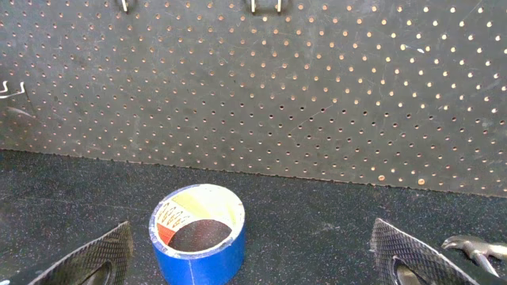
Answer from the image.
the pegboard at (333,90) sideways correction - 94 millimetres to the right
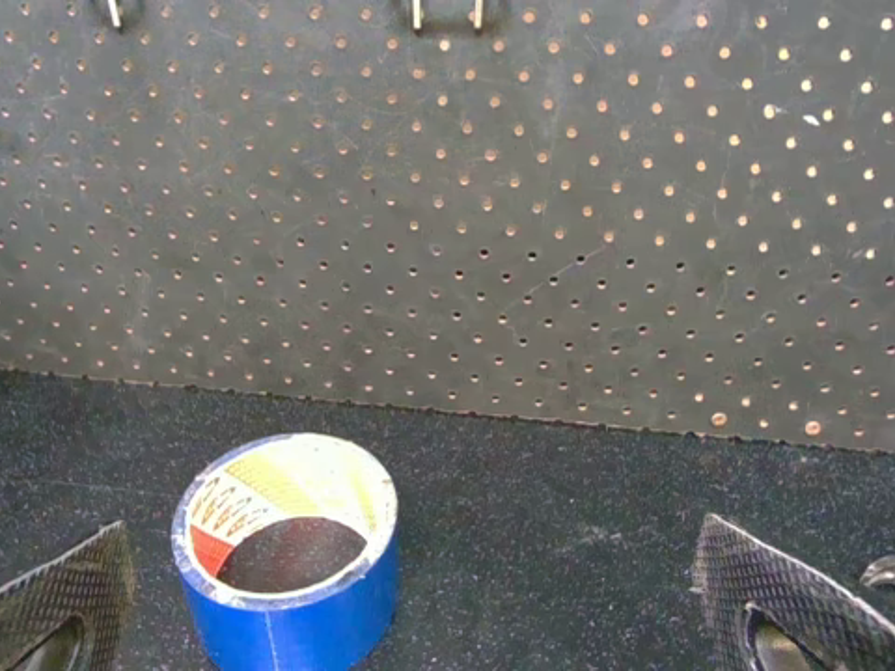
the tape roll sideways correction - 43 millimetres to the left
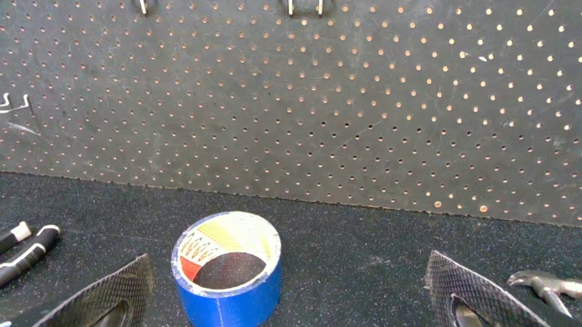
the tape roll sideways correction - 59 millimetres to the left
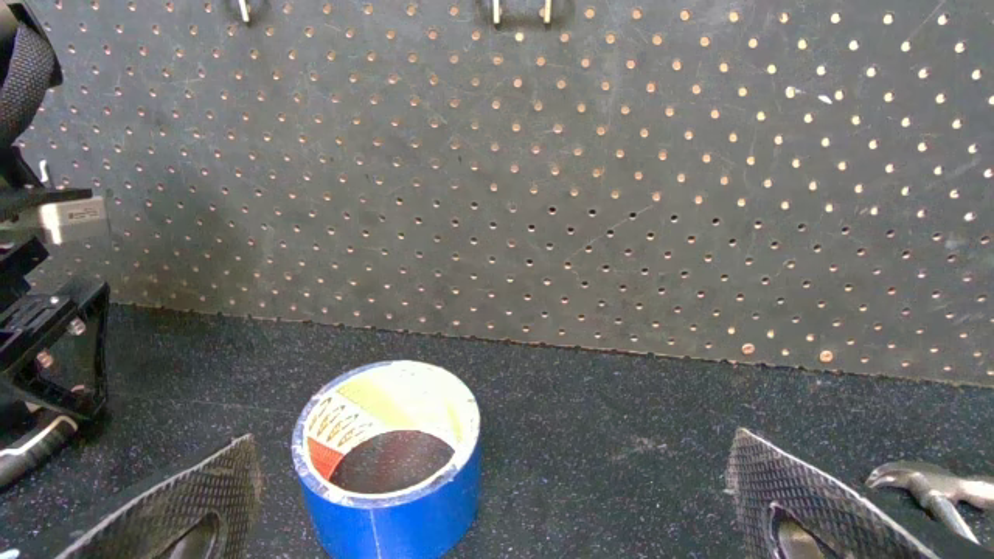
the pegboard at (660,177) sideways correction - 98 millimetres to the right
